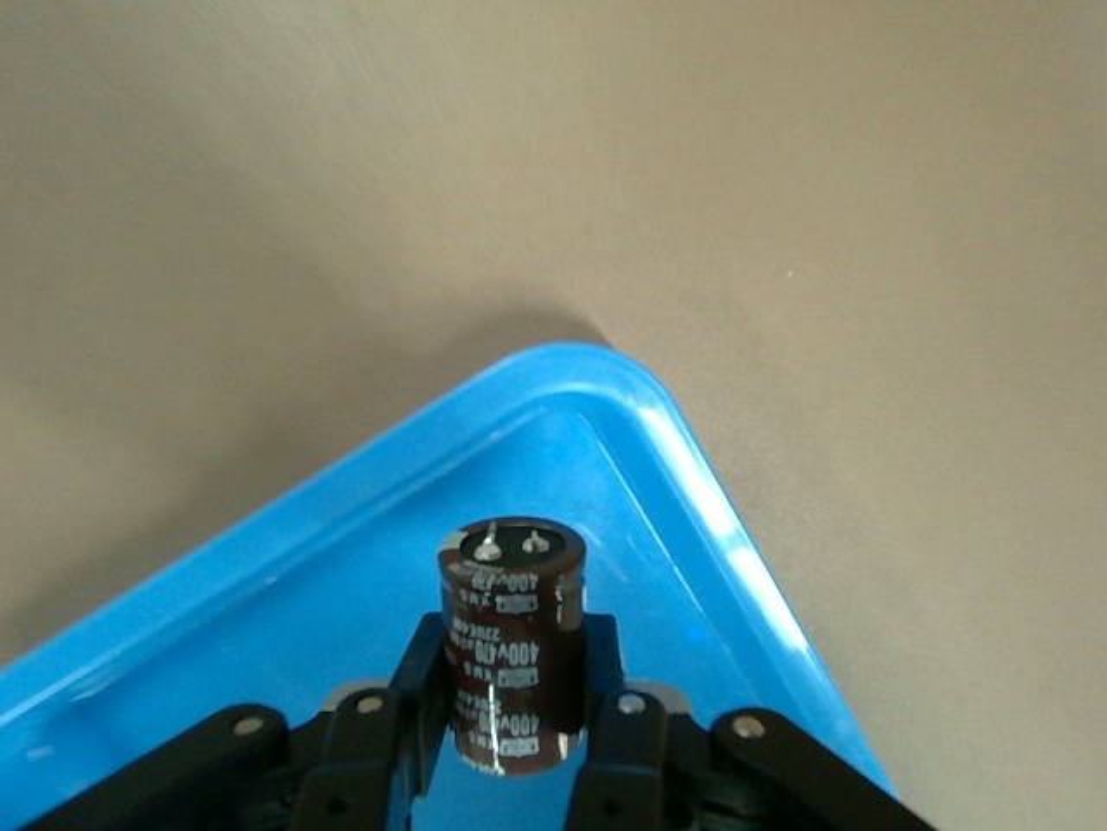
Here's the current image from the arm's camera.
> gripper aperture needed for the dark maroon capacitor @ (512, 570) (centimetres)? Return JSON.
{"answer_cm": 2.8}
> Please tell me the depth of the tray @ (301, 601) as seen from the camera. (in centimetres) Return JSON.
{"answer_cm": 22.1}
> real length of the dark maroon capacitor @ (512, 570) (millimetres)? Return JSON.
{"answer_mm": 51}
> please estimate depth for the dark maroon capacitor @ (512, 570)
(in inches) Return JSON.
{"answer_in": 4.9}
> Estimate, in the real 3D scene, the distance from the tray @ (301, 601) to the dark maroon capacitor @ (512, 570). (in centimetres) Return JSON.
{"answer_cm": 12.7}
